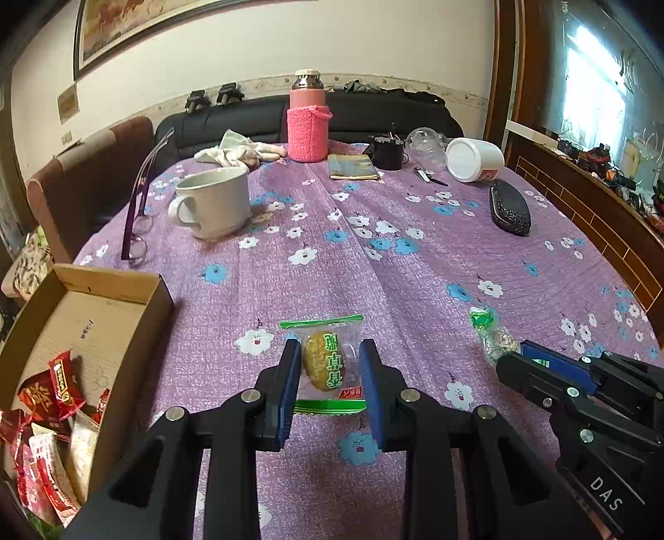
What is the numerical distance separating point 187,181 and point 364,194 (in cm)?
23.9

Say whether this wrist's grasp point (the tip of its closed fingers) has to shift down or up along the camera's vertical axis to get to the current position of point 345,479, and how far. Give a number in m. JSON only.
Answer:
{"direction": "down", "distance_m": 0.077}

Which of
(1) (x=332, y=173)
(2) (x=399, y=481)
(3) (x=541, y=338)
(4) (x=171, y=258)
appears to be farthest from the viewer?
(1) (x=332, y=173)

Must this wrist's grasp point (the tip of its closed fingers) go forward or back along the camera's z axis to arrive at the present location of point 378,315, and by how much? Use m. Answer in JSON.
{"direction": "forward", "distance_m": 0.063}

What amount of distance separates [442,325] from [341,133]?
1.357 metres

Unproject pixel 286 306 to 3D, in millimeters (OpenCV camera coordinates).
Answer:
(-35, 22, 203)

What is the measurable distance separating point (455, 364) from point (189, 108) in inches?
67.11

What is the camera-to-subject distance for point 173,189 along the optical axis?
38.6 centimetres

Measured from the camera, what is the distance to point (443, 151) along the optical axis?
16.36 inches

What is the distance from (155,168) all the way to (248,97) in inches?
28.18

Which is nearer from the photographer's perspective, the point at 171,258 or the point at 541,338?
the point at 541,338

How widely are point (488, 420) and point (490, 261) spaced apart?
0.769 feet

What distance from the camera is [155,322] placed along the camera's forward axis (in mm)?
167

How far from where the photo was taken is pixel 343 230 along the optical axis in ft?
0.899

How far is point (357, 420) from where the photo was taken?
0.452 feet

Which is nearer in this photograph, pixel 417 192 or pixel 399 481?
pixel 399 481

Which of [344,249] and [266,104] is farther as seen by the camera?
[266,104]

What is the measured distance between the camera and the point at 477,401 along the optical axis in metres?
0.141

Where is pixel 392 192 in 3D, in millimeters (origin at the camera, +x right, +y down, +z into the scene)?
(93, -128, 357)

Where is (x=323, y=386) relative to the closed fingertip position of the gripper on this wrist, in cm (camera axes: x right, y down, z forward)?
(-0.3, 1.6, -1.7)

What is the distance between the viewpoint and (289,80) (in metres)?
1.194

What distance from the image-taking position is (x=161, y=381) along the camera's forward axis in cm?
14.6

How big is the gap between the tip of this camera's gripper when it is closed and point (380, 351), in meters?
0.056

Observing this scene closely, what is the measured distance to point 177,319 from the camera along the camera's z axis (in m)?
0.187

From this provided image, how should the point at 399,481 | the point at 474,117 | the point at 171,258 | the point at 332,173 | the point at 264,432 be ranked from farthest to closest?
the point at 474,117
the point at 332,173
the point at 171,258
the point at 399,481
the point at 264,432

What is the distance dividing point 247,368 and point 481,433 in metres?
0.149

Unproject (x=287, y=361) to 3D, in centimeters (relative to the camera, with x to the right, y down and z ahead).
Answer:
(-1.8, 3.4, 10.2)
